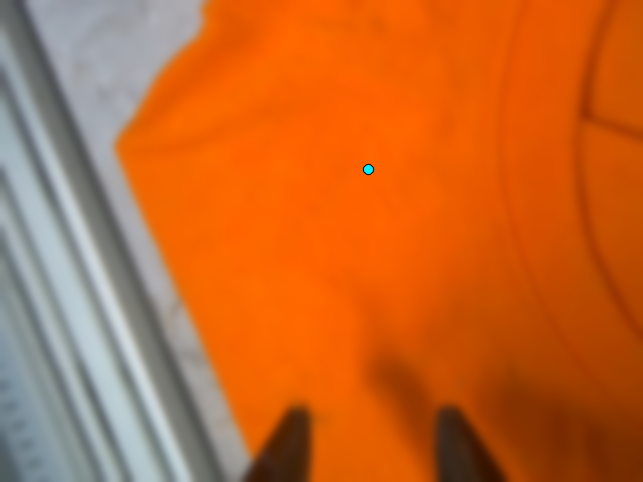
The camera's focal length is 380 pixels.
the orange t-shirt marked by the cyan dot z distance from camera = 11 cm
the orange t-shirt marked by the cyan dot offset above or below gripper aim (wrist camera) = 5 cm up
